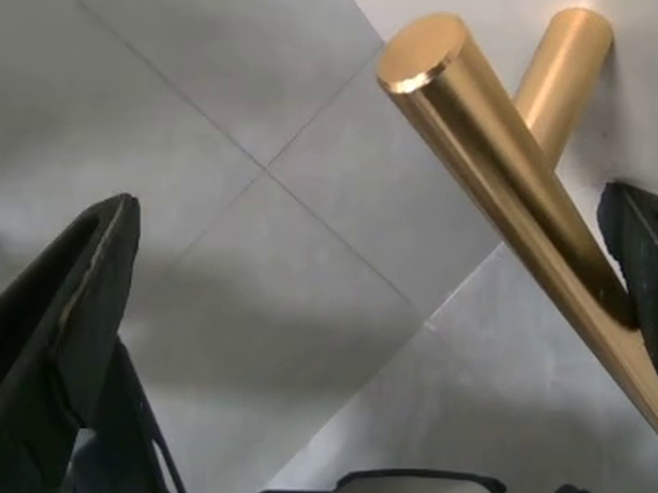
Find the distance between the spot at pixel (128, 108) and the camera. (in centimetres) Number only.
57.2
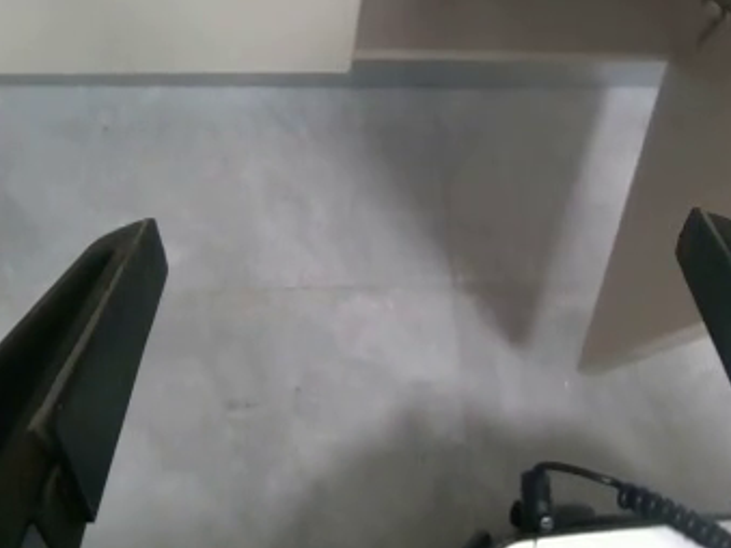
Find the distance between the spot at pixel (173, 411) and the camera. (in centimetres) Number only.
76.5
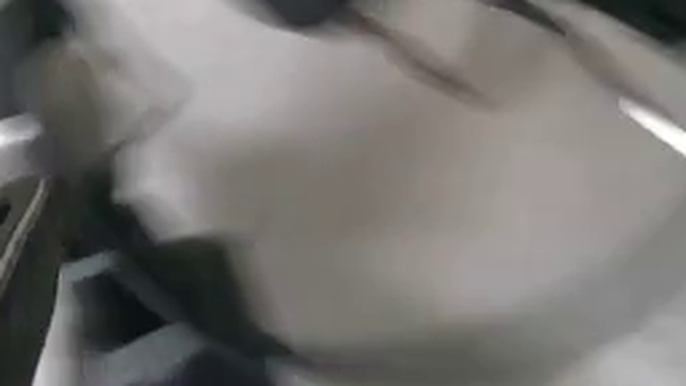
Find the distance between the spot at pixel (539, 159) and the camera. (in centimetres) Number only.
81.1
